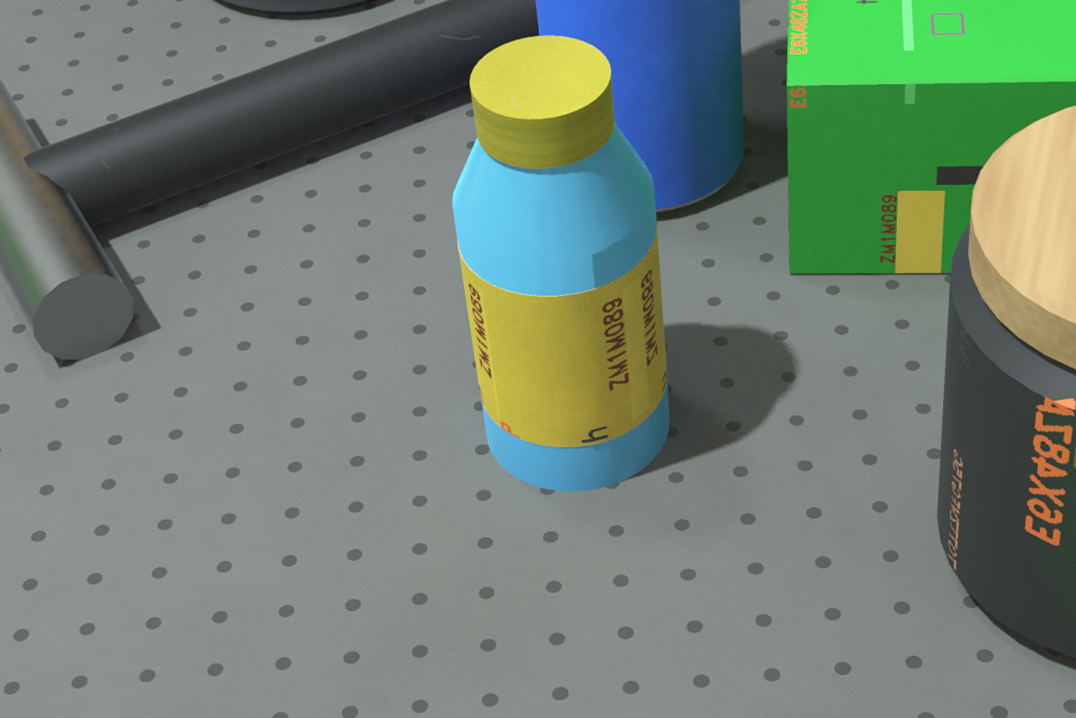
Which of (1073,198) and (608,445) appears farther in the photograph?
(608,445)

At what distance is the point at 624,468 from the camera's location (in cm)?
50.5

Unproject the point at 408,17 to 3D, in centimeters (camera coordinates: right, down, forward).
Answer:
(-3.7, -9.8, 61.4)

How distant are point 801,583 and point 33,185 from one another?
235mm

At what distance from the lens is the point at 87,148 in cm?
58.2

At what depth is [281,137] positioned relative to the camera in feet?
1.96

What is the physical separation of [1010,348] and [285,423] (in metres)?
0.20

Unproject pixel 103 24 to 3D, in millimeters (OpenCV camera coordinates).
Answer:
(-137, -105, 672)

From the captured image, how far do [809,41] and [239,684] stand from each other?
0.680 ft

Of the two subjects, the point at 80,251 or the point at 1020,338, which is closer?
the point at 1020,338

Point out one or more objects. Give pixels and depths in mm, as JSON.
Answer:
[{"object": "bottle", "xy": [561, 271], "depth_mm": 459}]

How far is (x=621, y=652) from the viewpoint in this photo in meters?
0.47

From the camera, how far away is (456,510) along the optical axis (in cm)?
50.5

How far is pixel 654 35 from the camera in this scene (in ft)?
1.76

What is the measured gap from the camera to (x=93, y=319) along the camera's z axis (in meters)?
0.55

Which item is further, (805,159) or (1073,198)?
(805,159)

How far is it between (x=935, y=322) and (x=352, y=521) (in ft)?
0.51

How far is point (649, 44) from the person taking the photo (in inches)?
21.13
